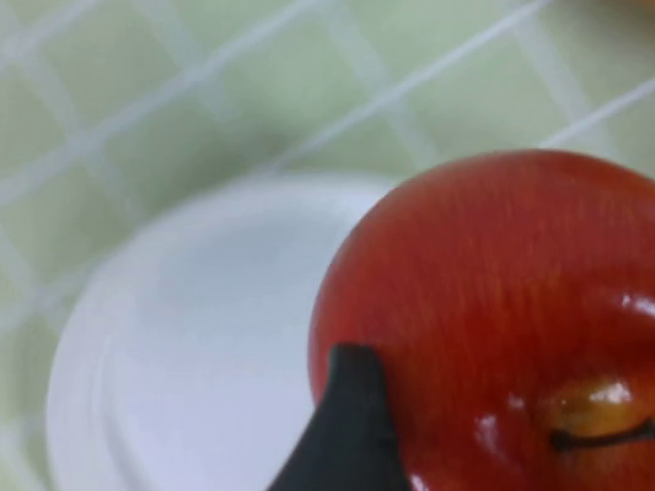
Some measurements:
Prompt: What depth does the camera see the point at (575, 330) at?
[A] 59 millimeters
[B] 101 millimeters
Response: B

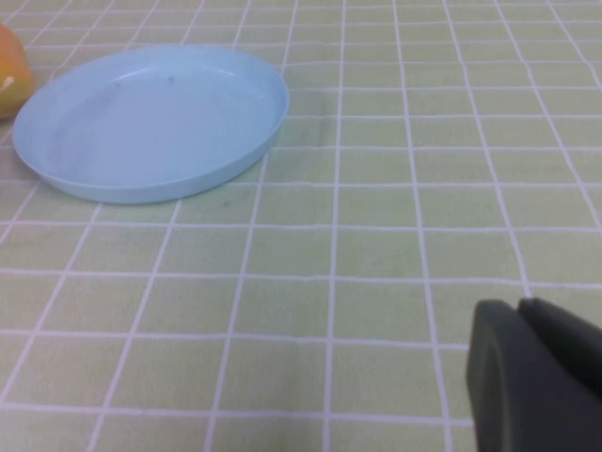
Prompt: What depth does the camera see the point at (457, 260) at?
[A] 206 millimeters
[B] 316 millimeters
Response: B

